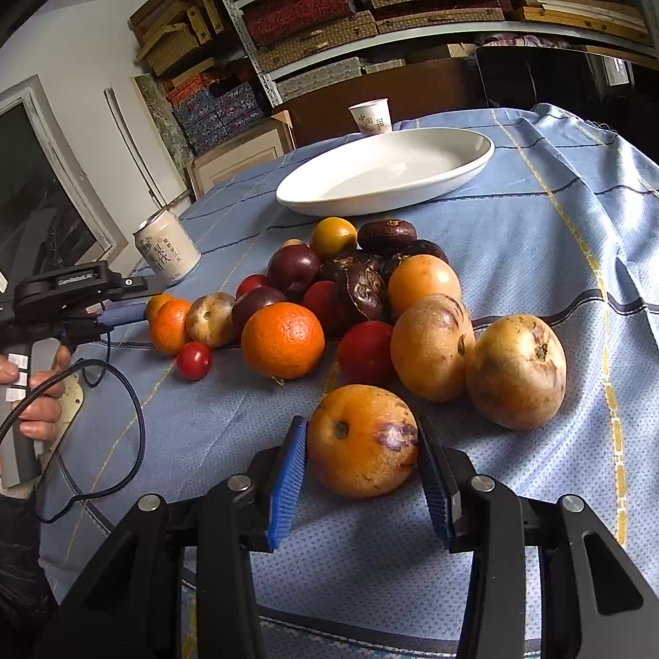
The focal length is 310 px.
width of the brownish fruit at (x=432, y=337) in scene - 3 cm
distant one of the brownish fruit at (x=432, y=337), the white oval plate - the white oval plate
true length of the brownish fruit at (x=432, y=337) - 4 cm
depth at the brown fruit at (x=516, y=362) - 10 cm
